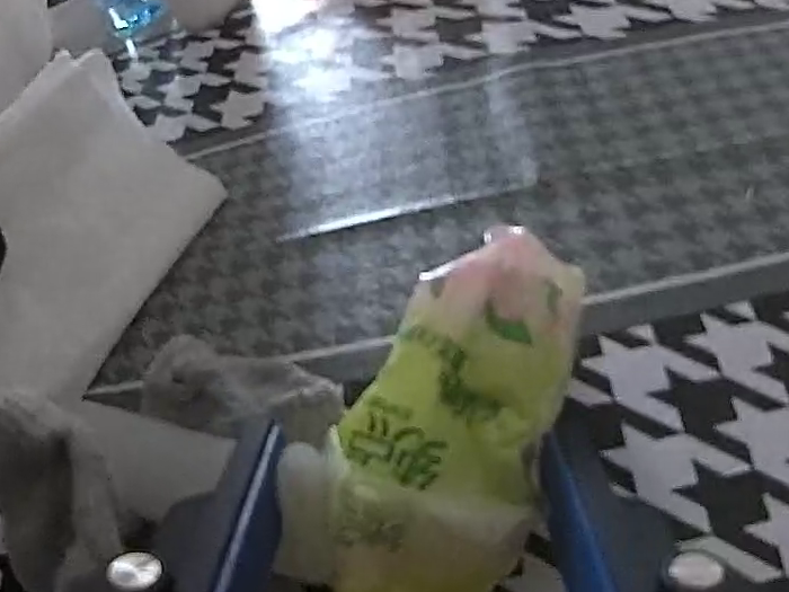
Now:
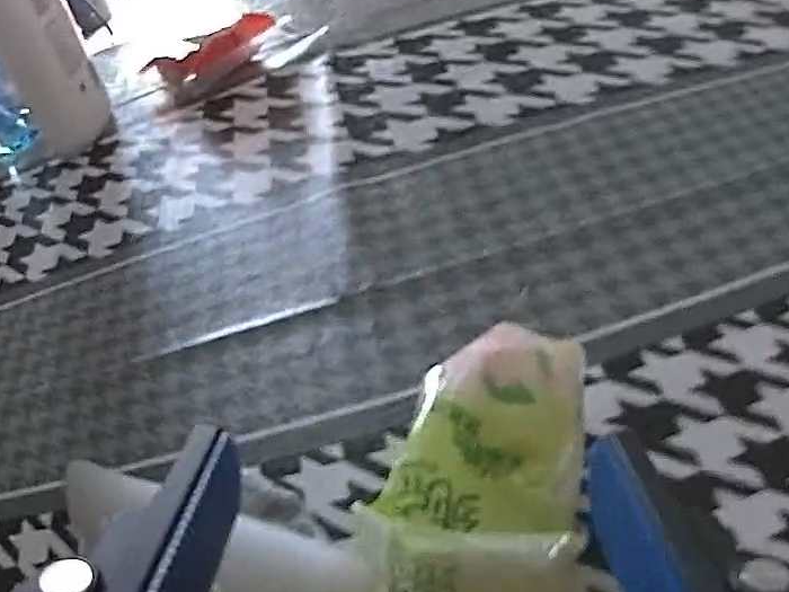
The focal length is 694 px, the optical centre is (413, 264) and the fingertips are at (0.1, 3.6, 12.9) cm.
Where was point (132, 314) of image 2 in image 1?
[277, 188]
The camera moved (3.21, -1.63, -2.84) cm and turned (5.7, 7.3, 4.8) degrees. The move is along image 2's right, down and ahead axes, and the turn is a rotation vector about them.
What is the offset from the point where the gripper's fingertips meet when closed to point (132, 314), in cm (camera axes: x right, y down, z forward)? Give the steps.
In image 1: (277, 188)
Lens distortion: too large to triangulate
Depth ≈ 24.5 cm
Right of the camera ≈ -10.6 cm
Down from the camera ≈ 1.9 cm
From the fingertips = (right, down, depth) - fingertips = (-10.6, 1.9, 24.5) - (0.1, 3.6, 12.9) = (-10.7, -1.7, 11.6) cm
If I closed now, would that point be between the fingertips? no
